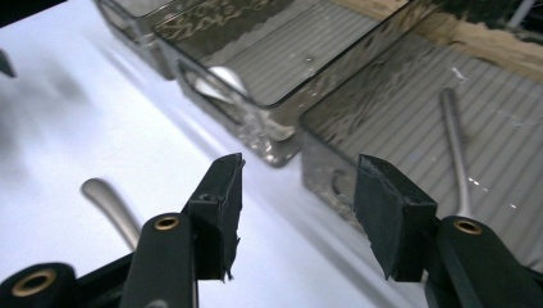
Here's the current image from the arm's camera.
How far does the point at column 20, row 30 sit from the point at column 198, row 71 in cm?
roughly 39.4 centimeters
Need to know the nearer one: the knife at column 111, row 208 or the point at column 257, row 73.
the knife at column 111, row 208
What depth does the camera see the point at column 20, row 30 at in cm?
roughly 41.7 centimeters
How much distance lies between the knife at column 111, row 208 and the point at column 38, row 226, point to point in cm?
roughly 6.4 centimeters
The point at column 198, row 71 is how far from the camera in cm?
roughly 21.8 centimeters
